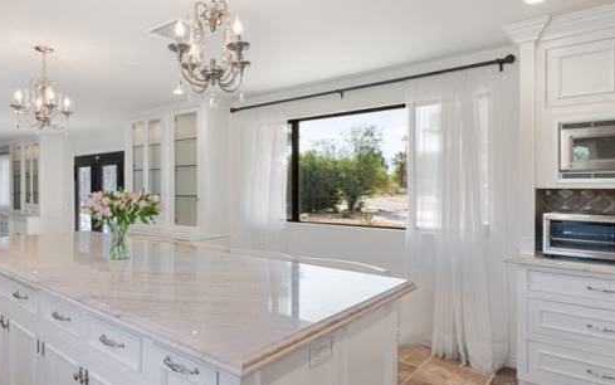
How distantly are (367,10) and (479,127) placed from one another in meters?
1.43

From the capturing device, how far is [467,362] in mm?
3465

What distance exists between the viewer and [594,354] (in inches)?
110

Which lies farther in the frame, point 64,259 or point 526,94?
point 526,94

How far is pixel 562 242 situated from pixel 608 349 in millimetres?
641

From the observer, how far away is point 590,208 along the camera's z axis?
10.6ft

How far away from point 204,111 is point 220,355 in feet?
12.6

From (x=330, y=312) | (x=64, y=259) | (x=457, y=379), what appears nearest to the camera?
(x=330, y=312)

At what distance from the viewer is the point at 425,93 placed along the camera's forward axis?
12.0 ft

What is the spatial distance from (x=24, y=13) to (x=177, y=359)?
2233mm

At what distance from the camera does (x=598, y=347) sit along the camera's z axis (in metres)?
2.79

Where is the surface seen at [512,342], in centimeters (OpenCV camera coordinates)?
(149, 113, 348)

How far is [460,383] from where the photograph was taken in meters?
3.14

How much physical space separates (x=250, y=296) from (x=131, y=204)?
105cm

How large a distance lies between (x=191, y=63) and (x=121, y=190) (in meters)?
0.92

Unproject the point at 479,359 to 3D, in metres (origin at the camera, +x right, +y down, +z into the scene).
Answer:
(1.23, 1.24, 3.38)

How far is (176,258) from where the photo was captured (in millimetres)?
2479

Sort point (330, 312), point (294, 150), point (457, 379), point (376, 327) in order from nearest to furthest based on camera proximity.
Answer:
point (330, 312)
point (376, 327)
point (457, 379)
point (294, 150)

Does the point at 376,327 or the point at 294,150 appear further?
the point at 294,150

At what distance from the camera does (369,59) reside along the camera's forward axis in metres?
3.56

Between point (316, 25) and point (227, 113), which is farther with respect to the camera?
point (227, 113)

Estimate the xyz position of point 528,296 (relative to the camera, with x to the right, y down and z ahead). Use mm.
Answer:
(1370, 666, 2980)

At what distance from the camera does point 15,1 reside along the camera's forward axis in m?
2.06
